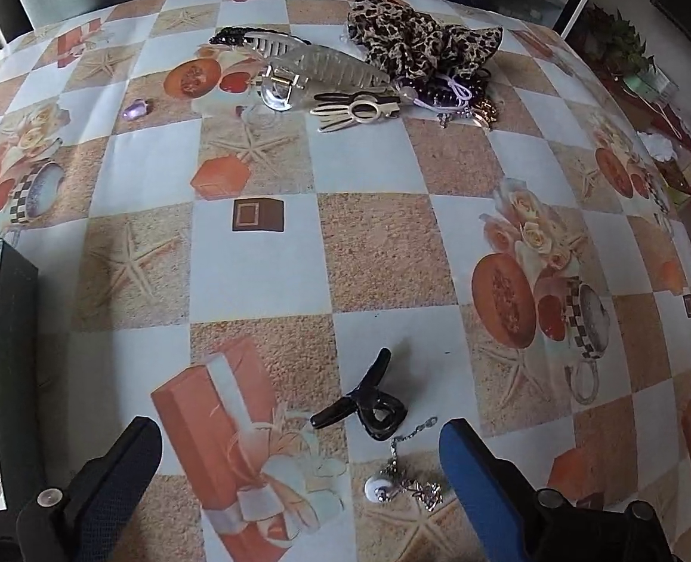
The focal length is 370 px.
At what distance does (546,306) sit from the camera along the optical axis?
19.0cm

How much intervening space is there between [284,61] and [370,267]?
0.461 ft

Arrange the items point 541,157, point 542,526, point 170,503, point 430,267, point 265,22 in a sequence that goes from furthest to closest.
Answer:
1. point 265,22
2. point 541,157
3. point 430,267
4. point 170,503
5. point 542,526

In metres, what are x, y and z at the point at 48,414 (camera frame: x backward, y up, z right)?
(-0.121, -0.060, -0.138)

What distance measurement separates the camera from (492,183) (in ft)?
0.72

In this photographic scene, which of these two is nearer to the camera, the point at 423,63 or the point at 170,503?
the point at 170,503

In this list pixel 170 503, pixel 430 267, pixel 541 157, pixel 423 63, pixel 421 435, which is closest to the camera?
pixel 170 503

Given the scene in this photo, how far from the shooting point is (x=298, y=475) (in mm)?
135

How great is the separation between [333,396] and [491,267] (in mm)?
111

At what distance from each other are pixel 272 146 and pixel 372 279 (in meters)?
0.10

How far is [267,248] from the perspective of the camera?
0.17m

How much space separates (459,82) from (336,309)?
193mm

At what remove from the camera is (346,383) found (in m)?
0.15

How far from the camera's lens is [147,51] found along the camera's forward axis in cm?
23.2

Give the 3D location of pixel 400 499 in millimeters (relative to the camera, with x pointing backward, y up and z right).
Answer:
(-138, -93, 26)

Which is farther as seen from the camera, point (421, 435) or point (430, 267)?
point (430, 267)

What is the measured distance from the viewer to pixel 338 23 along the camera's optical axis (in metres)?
0.28

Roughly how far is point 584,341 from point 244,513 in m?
0.20

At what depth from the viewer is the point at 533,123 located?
0.26 meters

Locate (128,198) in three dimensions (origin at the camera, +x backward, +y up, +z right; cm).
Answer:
(-17.3, 4.8, -11.6)

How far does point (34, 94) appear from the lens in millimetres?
199

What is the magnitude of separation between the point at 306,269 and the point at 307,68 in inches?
5.29
